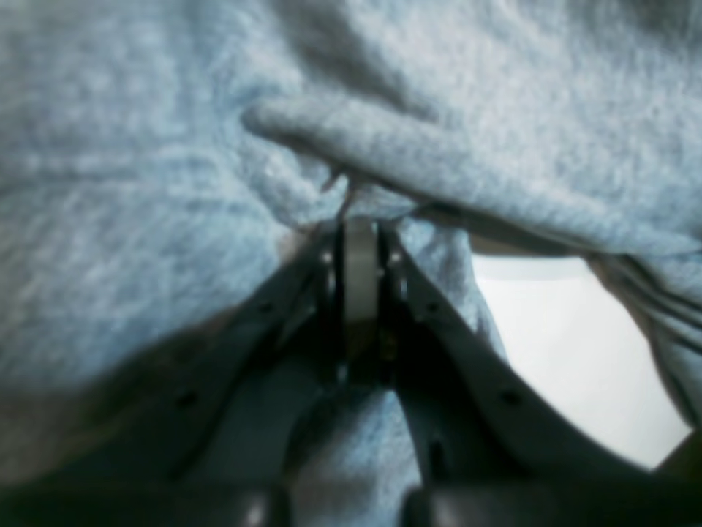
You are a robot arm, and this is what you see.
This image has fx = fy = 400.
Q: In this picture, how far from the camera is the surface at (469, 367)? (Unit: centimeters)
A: Approximately 6.6 cm.
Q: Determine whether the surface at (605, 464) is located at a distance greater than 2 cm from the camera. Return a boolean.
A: true
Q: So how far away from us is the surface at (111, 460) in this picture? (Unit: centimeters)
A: Roughly 5.1 cm from the viewpoint.
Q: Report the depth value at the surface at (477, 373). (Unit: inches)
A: That's 2.6 in.
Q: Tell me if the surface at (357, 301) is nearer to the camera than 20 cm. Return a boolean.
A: true
